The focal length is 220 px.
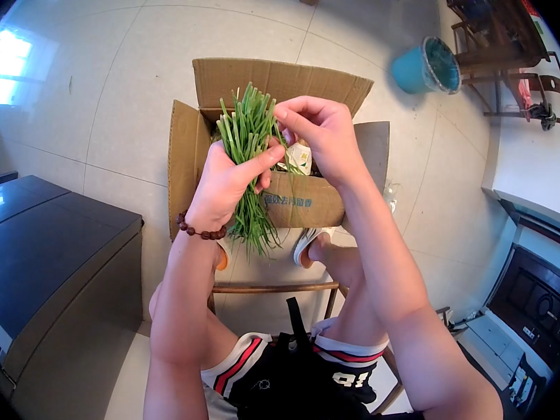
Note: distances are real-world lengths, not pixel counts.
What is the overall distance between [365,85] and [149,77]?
768mm

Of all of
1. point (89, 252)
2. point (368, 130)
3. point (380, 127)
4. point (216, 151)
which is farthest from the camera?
point (89, 252)

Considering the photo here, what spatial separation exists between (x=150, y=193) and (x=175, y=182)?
0.49 m

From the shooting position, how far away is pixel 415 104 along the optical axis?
814 mm

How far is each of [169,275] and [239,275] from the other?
2.281 ft

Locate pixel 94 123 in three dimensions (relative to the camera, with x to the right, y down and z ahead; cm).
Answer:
(-78.3, -36.5, 60.0)

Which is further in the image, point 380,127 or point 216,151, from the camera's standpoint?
point 380,127

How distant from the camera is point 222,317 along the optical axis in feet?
3.08

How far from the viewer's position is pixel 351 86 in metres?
0.38

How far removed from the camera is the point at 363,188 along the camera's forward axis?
240 mm

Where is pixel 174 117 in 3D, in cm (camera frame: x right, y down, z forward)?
(-17.6, -15.5, 30.8)

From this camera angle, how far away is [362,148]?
456 millimetres

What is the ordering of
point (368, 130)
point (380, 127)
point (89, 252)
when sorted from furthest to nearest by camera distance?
1. point (89, 252)
2. point (368, 130)
3. point (380, 127)

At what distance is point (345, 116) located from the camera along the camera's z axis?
22.3 centimetres

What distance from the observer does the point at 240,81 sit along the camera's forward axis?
1.196ft

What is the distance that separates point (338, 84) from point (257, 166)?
0.29 metres

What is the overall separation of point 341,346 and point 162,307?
0.37 m

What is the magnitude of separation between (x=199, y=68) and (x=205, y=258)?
338mm

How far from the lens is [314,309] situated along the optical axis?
104.6 centimetres

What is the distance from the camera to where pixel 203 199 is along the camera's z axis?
23.3 cm

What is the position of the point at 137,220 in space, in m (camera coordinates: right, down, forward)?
(-0.550, 0.044, 0.702)
